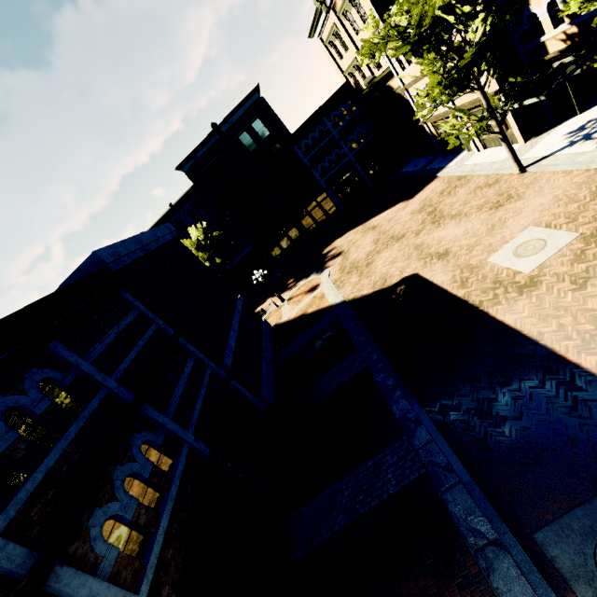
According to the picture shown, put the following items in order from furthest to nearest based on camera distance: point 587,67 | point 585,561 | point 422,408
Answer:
point 587,67 > point 422,408 > point 585,561

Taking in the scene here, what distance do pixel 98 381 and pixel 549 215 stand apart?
16.5 metres

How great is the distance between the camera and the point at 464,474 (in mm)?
7215

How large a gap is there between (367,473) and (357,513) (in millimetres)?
1075

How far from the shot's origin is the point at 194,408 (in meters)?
10.3

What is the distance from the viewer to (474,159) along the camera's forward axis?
65.2 ft

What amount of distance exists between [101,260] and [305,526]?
38.6 feet

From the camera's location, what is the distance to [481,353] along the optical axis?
9.41 meters

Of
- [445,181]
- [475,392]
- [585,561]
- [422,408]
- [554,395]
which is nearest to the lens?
[585,561]

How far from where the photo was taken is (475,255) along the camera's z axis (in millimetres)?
13039

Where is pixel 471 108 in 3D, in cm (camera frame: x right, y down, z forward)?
(1070, -1174, 1845)

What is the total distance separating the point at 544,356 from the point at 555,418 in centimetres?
179

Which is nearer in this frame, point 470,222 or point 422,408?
point 422,408

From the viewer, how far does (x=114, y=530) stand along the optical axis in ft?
20.1

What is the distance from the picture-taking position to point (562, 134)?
14.8 meters

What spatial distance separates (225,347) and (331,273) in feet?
36.3

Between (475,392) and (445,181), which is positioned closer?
(475,392)

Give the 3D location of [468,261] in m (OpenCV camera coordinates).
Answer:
(7.43, -1.61, 13.02)

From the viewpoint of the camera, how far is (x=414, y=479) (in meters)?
7.93

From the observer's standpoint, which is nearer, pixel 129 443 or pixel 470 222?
pixel 129 443

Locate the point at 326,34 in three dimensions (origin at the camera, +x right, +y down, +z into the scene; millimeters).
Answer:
(2585, -23946, 27125)

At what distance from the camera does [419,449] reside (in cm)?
841

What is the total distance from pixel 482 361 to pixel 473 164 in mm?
15876
